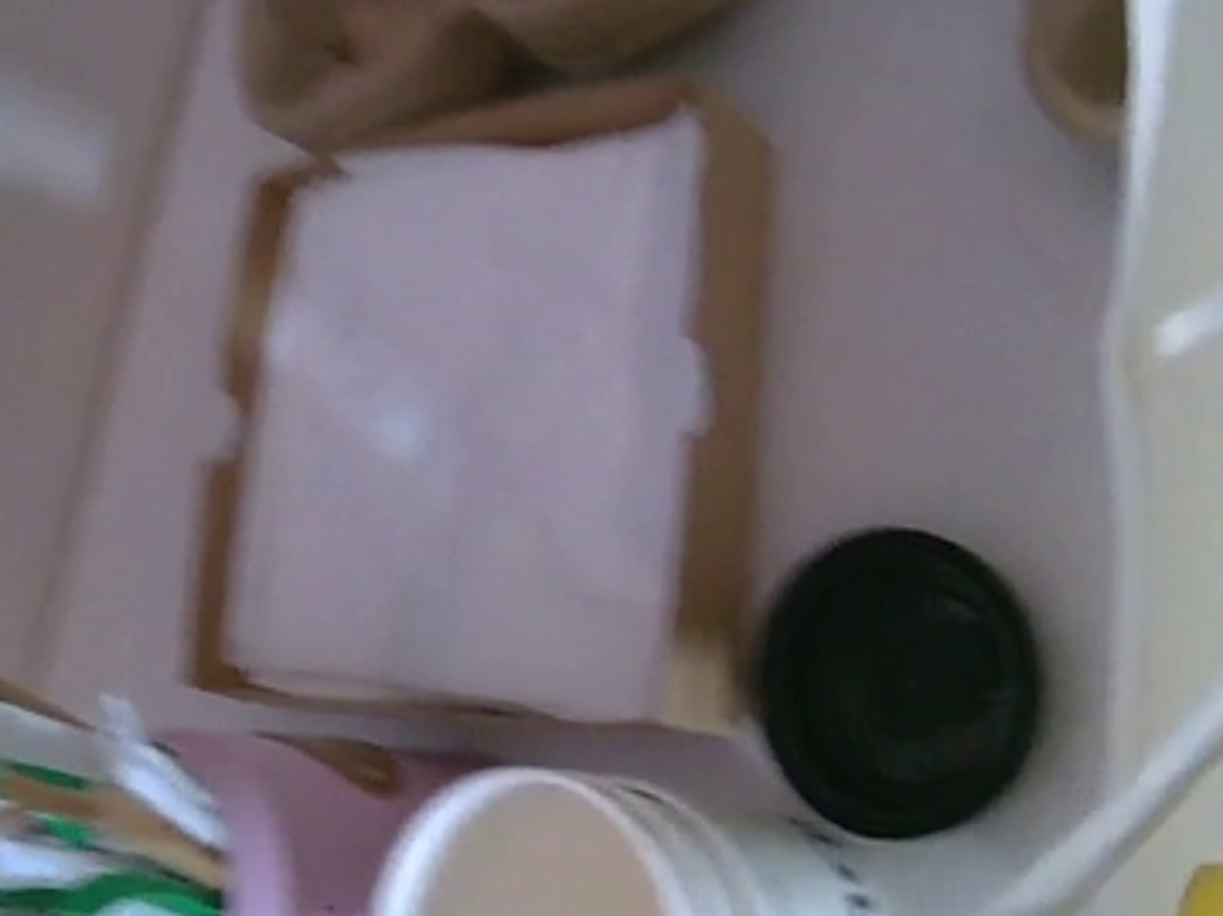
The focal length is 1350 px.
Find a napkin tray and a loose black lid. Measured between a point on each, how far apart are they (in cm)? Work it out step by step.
Napkin tray: at (478, 427), depth ≈ 49.3 cm
Loose black lid: at (901, 682), depth ≈ 40.3 cm
Difference in the image plane ≈ 15.1 cm
Depth difference = 49.3 − 40.3 = 9.0 cm
Total distance = √(difference in the image plane² + depth difference²) = √(15.1² + 9.0²) = 17.6 cm
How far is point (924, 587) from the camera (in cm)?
40.1
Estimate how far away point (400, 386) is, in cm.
51.8
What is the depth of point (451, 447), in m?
0.499
